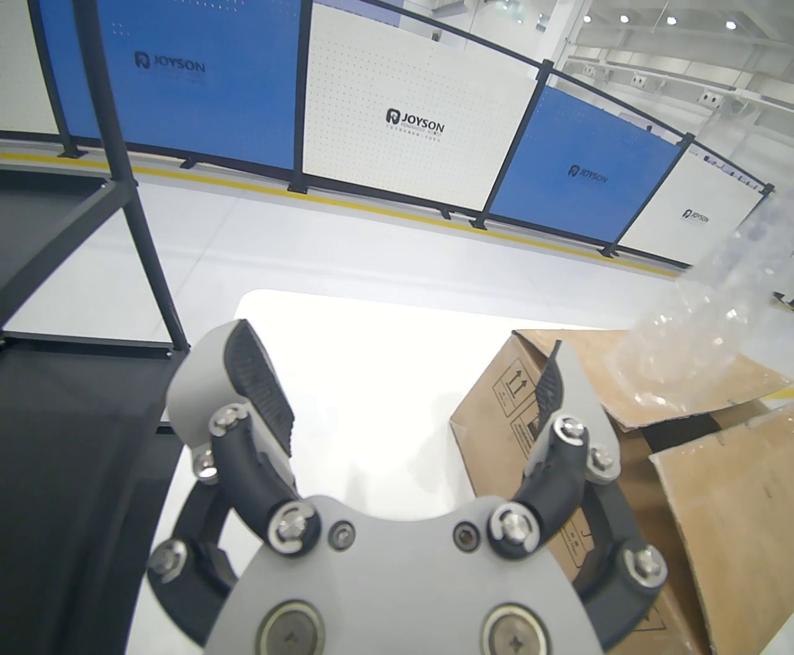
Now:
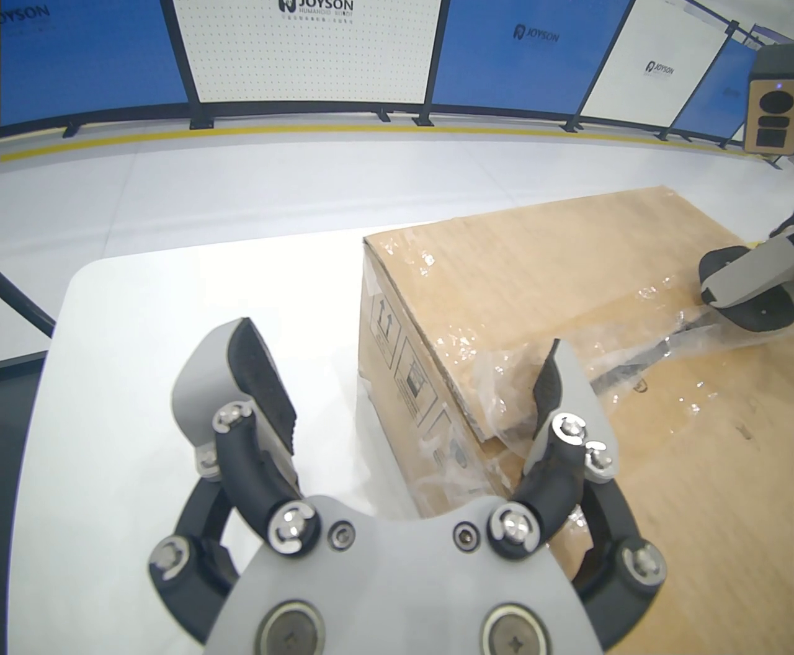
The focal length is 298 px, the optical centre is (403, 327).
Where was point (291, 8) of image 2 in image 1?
[395, 121]
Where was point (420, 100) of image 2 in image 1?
[480, 208]
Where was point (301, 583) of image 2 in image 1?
on the gripper
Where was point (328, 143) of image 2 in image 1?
[396, 226]
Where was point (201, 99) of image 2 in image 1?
[304, 170]
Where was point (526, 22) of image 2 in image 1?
[580, 163]
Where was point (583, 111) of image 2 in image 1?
[620, 241]
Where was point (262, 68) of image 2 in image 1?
[358, 159]
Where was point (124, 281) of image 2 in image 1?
[283, 311]
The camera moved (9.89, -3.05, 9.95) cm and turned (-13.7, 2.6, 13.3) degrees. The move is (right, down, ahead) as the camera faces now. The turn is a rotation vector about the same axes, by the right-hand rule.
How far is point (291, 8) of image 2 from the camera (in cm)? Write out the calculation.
Same point in image 1: (395, 121)
Lens distortion: too large to triangulate
Depth ~ 144.0 cm
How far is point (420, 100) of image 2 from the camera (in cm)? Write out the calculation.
Same point in image 1: (480, 208)
Lens distortion: too large to triangulate
Depth ~ 205.1 cm
